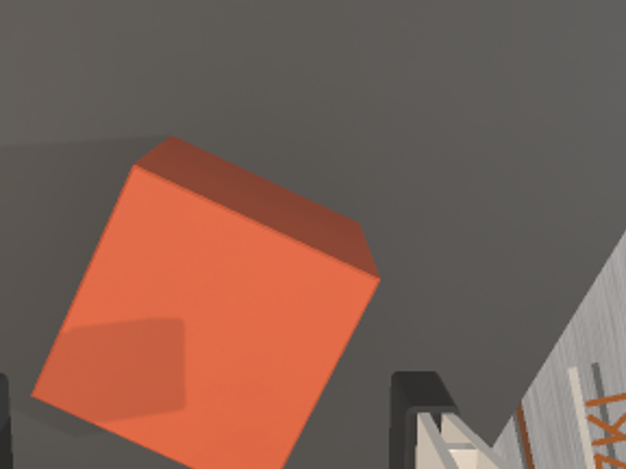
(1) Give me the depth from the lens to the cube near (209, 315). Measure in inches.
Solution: approx. 7.6 in
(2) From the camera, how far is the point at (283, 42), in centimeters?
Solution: approx. 24.1 cm
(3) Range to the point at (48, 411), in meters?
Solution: approx. 0.266 m
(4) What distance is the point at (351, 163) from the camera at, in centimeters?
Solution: approx. 25.0 cm
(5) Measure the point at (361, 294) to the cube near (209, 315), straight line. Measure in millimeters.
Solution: approx. 36 mm
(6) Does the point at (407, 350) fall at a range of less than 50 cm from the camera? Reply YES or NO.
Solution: YES
